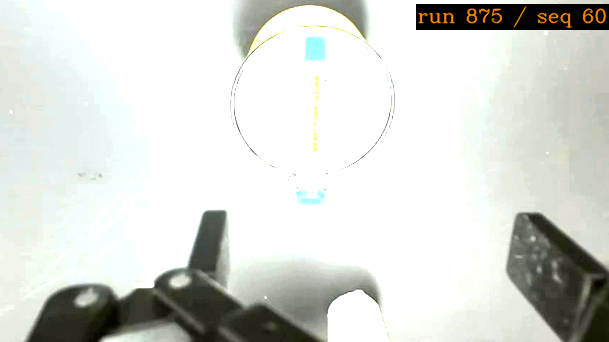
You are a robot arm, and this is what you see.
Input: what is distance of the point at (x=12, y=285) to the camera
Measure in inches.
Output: 18.9 inches
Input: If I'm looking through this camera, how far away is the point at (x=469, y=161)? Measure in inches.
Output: 16.9 inches
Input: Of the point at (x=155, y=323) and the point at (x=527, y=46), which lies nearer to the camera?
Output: the point at (x=155, y=323)
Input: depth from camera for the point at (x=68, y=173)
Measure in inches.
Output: 16.7 inches
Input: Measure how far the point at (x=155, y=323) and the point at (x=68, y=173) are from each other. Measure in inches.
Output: 14.1 inches
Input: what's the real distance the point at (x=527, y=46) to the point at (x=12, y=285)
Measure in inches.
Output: 19.1 inches
